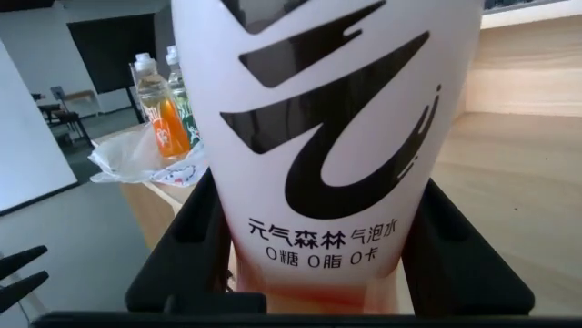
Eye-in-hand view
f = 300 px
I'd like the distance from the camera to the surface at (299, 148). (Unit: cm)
~6.1 cm

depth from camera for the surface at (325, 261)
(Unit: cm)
~7.7 cm

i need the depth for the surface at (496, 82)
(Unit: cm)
~51.1 cm

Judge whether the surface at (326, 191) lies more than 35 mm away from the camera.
yes

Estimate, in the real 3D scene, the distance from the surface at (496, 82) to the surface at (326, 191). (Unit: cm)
~58.3 cm

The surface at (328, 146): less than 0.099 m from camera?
yes

